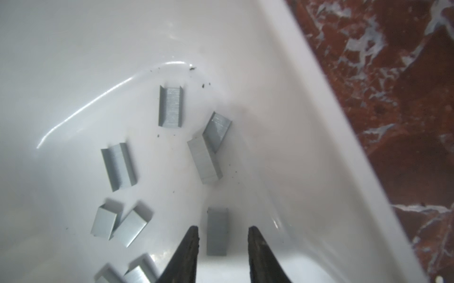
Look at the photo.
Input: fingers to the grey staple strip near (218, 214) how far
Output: Measured at the fingertips, my distance to the grey staple strip near (218, 214) is 1.1 cm.
